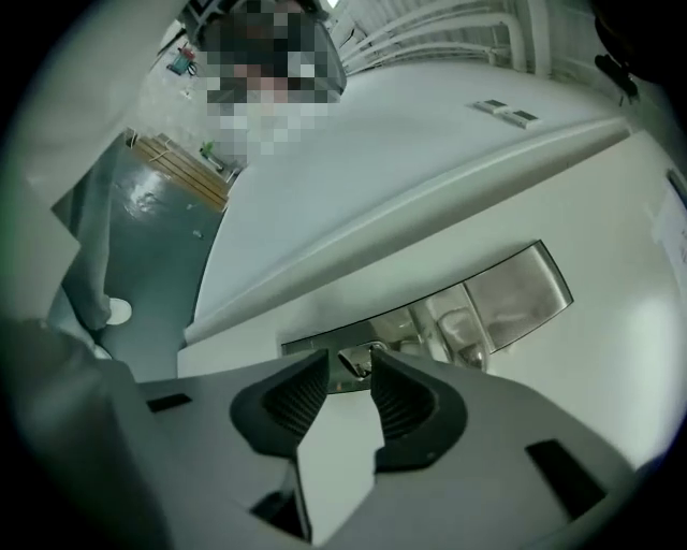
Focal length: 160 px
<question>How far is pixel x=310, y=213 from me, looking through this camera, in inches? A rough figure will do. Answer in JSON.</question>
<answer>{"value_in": 15}</answer>
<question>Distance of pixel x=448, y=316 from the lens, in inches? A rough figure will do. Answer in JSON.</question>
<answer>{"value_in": 6}</answer>
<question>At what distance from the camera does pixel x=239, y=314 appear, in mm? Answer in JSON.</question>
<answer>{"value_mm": 384}</answer>
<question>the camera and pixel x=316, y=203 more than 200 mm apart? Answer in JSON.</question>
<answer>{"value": true}</answer>
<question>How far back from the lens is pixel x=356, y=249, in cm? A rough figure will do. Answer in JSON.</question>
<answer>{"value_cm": 24}</answer>
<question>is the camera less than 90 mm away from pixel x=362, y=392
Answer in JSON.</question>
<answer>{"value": false}</answer>
